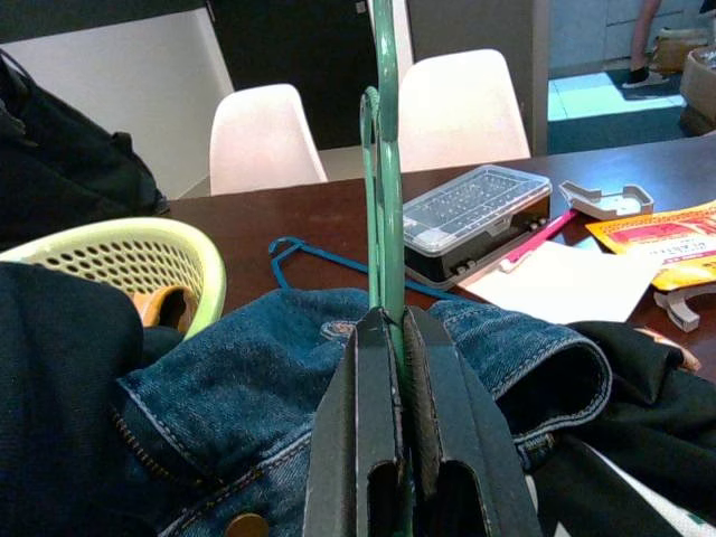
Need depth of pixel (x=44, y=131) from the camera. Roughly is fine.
Looks like 58 centimetres.
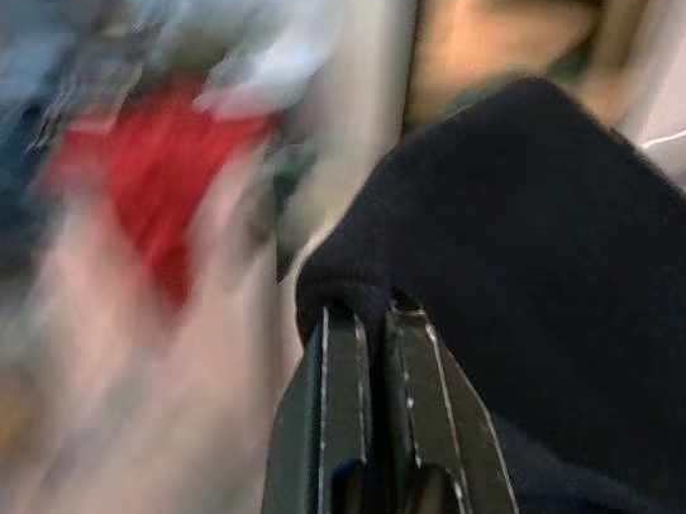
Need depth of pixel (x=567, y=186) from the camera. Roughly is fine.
Looks like 13 centimetres.
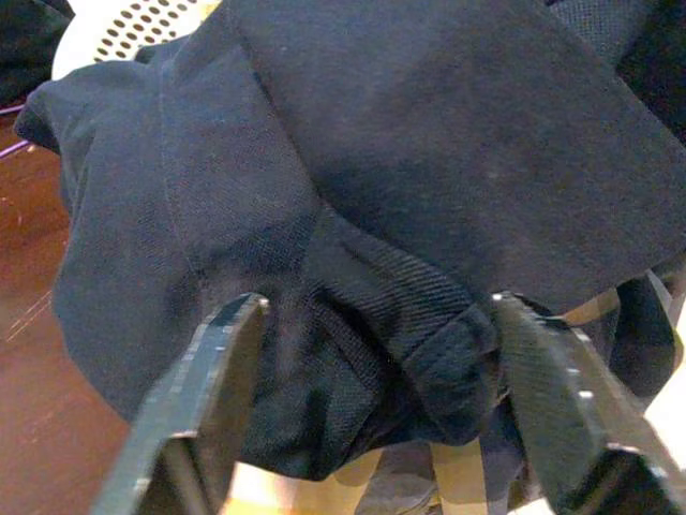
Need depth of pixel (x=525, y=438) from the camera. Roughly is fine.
Looks like 9 centimetres.
